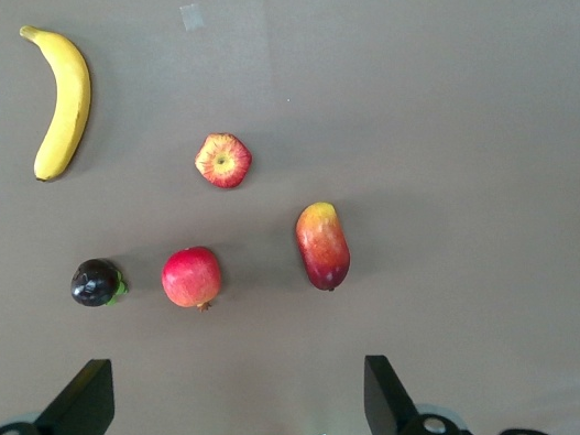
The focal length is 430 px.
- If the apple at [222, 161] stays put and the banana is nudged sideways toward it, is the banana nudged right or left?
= right
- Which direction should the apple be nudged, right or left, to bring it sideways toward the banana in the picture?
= left
